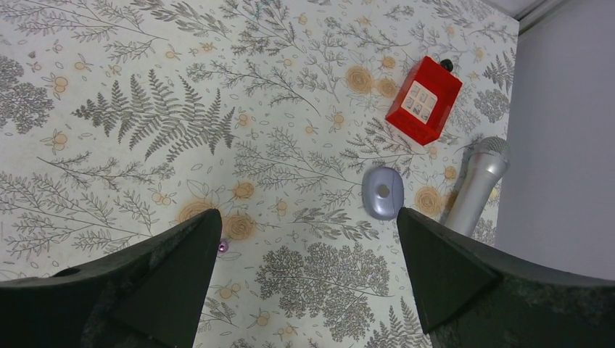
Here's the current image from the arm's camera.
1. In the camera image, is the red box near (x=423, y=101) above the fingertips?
Yes.
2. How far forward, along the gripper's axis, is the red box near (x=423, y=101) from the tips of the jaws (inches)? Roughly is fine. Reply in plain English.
The along-axis distance from the fingertips to the red box near (x=423, y=101) works out to 11 inches.
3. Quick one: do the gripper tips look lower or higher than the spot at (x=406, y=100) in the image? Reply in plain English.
The gripper tips are lower in the image.
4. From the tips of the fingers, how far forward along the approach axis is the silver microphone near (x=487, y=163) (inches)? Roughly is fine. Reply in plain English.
The forward distance from the fingertips along the tool axis to the silver microphone near (x=487, y=163) is 7 inches.
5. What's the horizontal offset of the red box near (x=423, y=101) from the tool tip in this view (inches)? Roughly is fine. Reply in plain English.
The TCP must translate sideways to align with the red box near (x=423, y=101), by 6 inches right.
